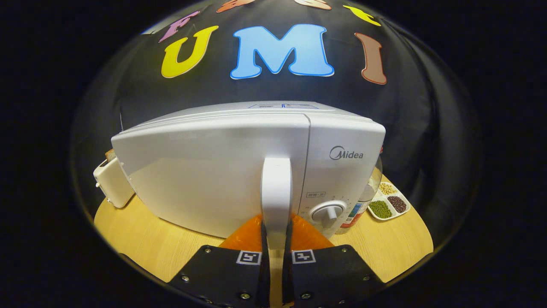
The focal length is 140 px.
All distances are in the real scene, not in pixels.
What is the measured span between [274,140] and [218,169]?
5.8 cm

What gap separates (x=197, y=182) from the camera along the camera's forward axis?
0.413 feet

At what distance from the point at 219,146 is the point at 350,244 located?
0.991ft

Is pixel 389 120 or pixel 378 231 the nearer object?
pixel 378 231

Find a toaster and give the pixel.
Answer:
(112,182)

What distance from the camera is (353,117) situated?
0.11m

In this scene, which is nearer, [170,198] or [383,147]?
[170,198]

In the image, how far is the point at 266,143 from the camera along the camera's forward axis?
0.10 m

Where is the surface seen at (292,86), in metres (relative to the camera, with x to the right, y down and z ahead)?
(0.052, -0.276, 0.403)

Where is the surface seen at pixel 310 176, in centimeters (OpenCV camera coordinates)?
(2.9, 1.6, 11.6)

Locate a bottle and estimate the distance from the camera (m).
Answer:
(363, 201), 0.174 m

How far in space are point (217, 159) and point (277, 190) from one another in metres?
0.06

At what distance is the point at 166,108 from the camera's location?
0.43 m

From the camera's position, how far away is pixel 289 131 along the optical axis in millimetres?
97

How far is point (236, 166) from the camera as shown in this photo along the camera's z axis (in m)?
0.11

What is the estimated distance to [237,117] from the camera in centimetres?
9.9

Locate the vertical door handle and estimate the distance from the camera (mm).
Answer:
[276,192], 92 mm

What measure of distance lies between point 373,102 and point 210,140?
1.874ft

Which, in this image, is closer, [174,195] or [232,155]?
[232,155]

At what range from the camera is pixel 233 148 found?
4.12 inches
